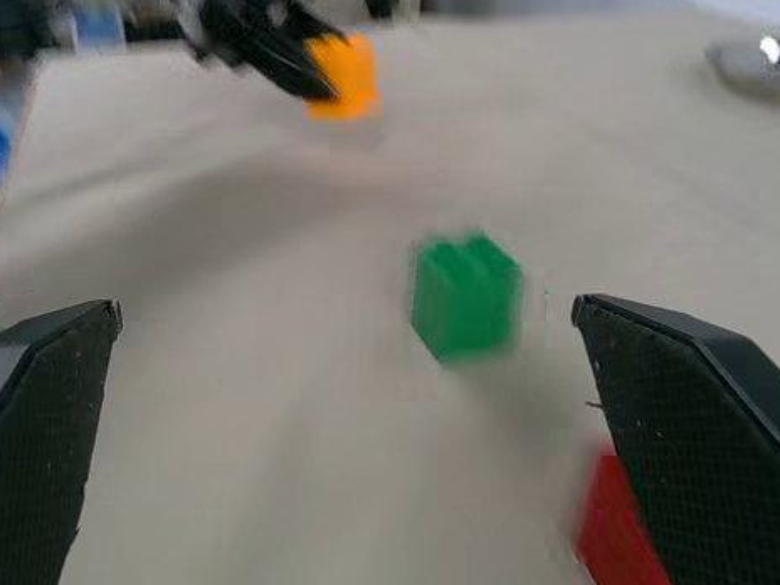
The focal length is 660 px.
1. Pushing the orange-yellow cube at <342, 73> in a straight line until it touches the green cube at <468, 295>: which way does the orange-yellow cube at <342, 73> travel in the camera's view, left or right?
right
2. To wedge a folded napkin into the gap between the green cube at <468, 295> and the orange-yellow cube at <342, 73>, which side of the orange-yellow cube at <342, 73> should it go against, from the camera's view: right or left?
right
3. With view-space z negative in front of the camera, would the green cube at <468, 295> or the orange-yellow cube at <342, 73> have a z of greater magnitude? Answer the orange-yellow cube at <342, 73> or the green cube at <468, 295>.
the orange-yellow cube
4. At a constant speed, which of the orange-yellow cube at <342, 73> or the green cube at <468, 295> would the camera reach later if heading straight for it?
the orange-yellow cube
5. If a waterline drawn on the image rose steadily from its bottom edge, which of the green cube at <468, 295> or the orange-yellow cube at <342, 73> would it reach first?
the green cube
